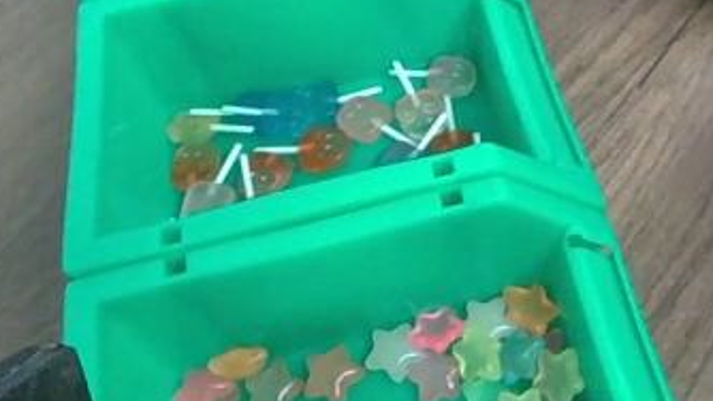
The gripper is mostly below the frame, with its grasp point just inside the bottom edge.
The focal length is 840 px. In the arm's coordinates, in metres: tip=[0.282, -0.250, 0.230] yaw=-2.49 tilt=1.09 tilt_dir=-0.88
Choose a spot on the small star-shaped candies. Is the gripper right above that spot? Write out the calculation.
Small star-shaped candies: pixel (434, 378)
Spot straight below the gripper: below the image
Offset right in the image: about -0.029 m
Offset up in the image: about 0.072 m
Image right, in the arm's axes = (cos(yaw), sin(yaw)) = (cos(-2.49), sin(-2.49)) = (-0.795, -0.606)
Image up, in the arm's axes = (-sin(yaw), cos(yaw)) = (0.606, -0.795)
Move = offset right * image right + offset up * image up = -0.029 * (-0.795, -0.606) + 0.072 * (0.606, -0.795) = (0.067, -0.040) m
New position = tip + move = (0.282, -0.250) + (0.067, -0.040) = (0.349, -0.290) m
Distance to move = sqrt(0.067^2 + (-0.040)^2) = 0.078 m
Lined up (within 0.02 m)? 0.078 >= 0.02, so no
